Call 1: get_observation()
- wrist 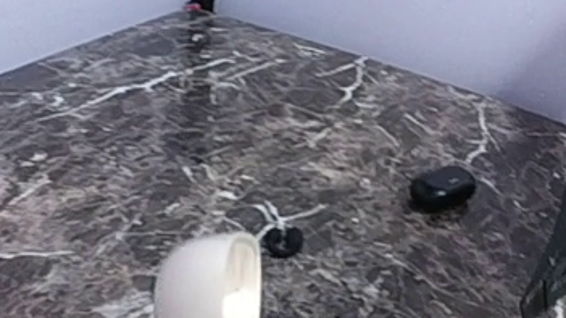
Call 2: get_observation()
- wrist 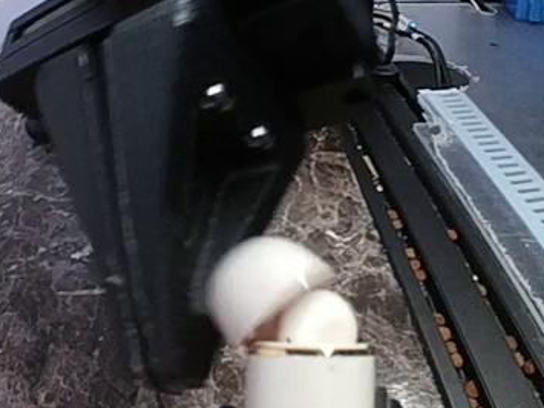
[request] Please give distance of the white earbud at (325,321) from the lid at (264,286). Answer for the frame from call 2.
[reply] 1.2 cm
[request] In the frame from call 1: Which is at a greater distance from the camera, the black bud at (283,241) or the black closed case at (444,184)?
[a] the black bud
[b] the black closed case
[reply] [b]
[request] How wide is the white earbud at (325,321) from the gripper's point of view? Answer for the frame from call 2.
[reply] 1.2 cm
